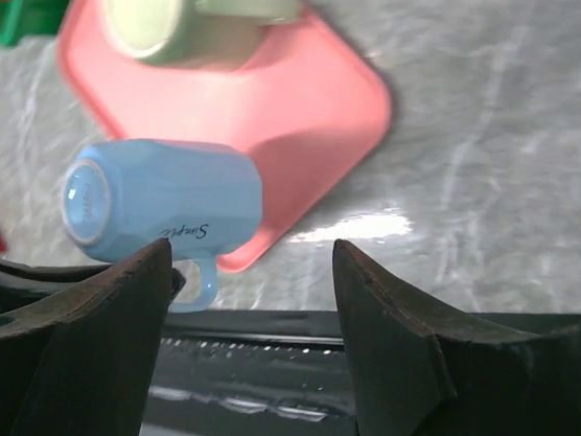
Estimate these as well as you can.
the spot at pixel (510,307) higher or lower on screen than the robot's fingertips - lower
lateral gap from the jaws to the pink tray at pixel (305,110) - right 1.3in
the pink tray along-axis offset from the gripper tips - 6.8in
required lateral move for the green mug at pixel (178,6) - left
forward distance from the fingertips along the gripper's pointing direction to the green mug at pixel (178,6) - 6.4in
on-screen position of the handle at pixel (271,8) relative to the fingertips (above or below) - above
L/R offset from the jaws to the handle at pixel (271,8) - right 0.3in
